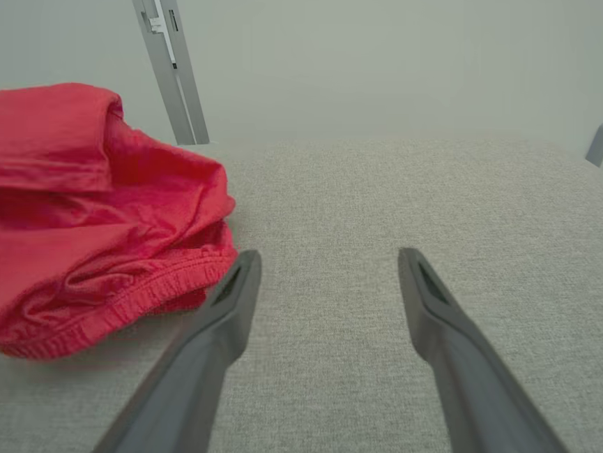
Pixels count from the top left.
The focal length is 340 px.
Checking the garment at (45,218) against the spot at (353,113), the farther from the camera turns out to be the spot at (353,113).
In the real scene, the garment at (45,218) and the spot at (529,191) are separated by 38 cm, point to point.
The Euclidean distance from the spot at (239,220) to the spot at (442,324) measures 23 cm.
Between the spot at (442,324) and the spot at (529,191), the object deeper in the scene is the spot at (529,191).
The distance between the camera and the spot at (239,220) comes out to 29 cm.
